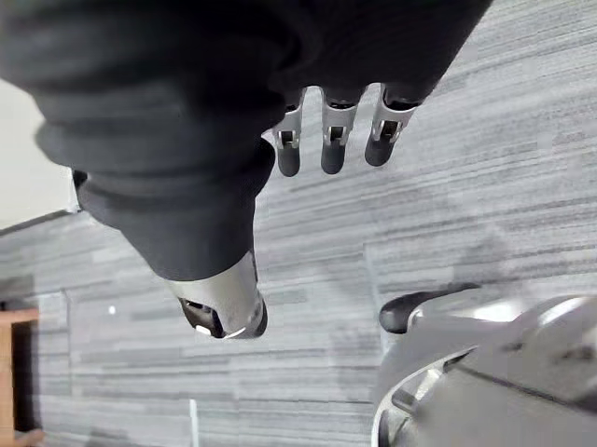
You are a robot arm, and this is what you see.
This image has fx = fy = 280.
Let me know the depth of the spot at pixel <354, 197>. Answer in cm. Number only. 59.6
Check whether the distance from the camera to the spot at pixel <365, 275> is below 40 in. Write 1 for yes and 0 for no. 1
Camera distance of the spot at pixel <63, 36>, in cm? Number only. 3.8
